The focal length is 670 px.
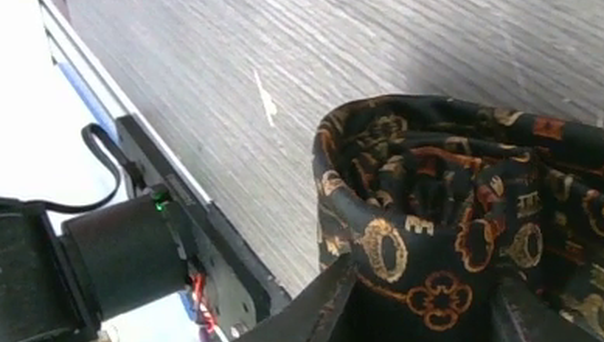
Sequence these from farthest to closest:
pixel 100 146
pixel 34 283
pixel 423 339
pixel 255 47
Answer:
pixel 100 146 > pixel 34 283 > pixel 255 47 > pixel 423 339

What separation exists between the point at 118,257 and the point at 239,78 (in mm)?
148

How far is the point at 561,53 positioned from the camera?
13.5 centimetres

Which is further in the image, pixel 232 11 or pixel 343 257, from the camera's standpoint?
pixel 232 11

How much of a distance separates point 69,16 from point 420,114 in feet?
1.488

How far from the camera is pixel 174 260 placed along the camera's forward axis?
0.405 metres

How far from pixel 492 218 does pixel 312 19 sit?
0.408ft

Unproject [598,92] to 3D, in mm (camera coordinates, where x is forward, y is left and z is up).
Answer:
(129, -60, 16)

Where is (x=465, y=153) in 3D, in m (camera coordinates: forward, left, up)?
(0.145, -0.036, 0.004)

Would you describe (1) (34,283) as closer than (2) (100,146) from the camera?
Yes

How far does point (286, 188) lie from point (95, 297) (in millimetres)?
155

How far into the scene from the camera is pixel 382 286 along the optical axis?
0.113m

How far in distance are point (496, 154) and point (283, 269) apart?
195mm

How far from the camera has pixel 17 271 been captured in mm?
361

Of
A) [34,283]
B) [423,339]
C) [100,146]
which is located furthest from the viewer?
[100,146]

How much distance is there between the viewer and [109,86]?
0.513m

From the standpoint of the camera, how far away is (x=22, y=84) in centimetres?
66.5

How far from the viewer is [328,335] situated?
0.095 metres

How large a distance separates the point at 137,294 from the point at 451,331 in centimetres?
31.4

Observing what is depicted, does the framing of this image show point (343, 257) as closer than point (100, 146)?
Yes

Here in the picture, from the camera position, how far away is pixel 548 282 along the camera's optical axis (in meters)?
0.139

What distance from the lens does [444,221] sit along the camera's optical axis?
0.404 ft

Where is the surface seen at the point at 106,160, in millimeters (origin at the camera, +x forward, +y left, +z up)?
(457, 120, 6)
